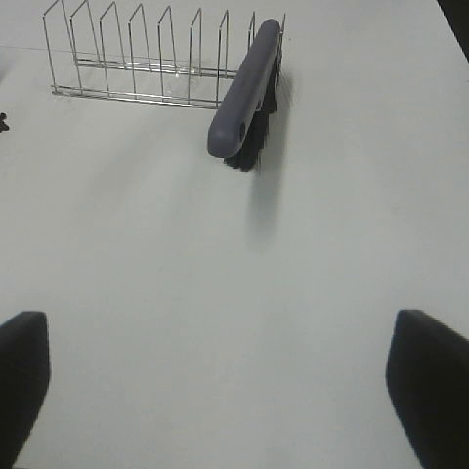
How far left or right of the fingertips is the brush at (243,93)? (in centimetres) Estimate: 2.9 centimetres to the right.
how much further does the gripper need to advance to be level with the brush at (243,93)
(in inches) Roughly 13.7 inches ahead of the tips.
